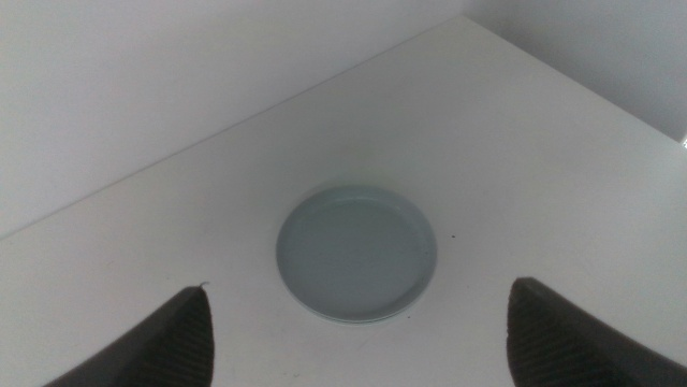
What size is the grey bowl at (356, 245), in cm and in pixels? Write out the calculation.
Actual span ≈ 19.0 cm
Edges: (277, 254), (436, 254)
Apparent span = 436 − 277 = 159 px
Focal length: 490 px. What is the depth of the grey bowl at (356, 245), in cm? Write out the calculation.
Distance from the camera = focal length × actual span ÷ apparent span = 490 × 19.0 ÷ 159 = 58.6 cm
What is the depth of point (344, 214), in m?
0.629
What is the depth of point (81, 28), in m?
0.514
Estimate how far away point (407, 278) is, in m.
0.565
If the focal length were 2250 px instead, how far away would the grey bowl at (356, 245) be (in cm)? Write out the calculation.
Distance from the camera = focal length × actual span ÷ apparent span = 2250 × 19.0 ÷ 159 = 268.9 cm
